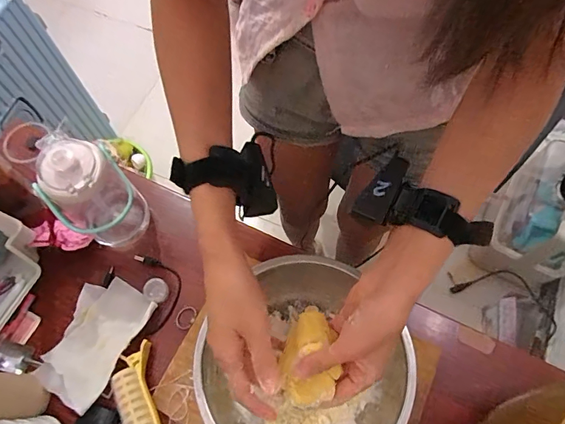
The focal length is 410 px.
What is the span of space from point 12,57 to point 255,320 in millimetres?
925

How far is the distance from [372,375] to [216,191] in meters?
0.21

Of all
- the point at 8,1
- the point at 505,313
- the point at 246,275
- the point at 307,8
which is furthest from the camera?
the point at 505,313

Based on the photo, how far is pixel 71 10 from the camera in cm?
186.8

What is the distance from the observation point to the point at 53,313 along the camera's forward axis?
0.52 metres

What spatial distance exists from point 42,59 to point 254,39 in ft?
2.50

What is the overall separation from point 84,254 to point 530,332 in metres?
1.12

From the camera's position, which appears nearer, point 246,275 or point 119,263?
point 246,275

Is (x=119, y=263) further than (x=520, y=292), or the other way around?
(x=520, y=292)

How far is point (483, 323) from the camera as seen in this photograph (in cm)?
122.1

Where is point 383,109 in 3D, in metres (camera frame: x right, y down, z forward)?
(0.113, -0.115, 0.455)

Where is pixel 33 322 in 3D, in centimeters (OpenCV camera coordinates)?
(-31.7, 14.1, 51.8)

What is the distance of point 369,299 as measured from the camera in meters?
0.35

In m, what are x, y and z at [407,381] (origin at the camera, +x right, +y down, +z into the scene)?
(0.126, 0.169, 0.404)

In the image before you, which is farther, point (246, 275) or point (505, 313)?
point (505, 313)

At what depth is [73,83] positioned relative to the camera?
3.697 feet

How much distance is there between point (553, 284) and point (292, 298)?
105.0 cm

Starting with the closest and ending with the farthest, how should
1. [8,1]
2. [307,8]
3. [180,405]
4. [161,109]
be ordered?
[307,8] → [180,405] → [8,1] → [161,109]

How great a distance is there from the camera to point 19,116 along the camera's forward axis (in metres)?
0.97

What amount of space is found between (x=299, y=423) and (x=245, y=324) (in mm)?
189

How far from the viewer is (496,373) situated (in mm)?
481

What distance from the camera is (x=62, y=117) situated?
1.11 metres

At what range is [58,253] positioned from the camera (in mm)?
545
